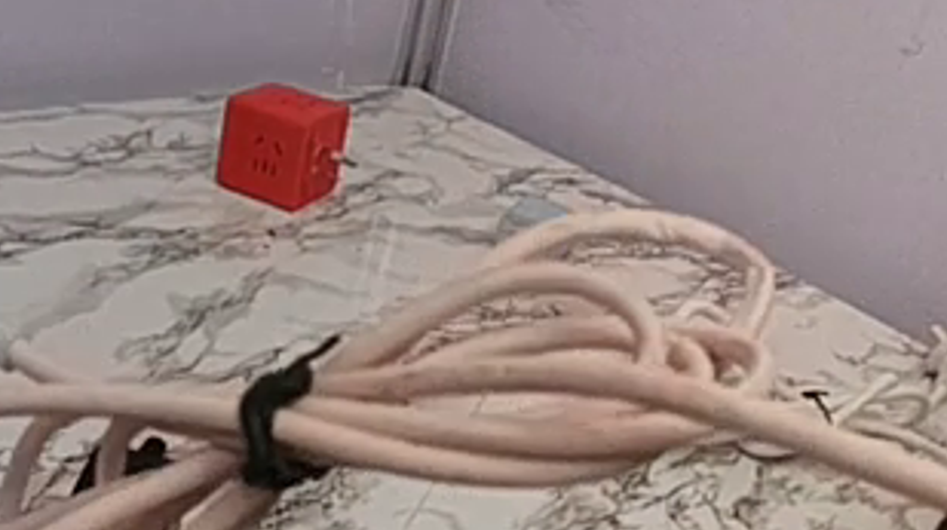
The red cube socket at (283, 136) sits 24.6 in from the camera.
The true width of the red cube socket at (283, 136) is 2.9 in.
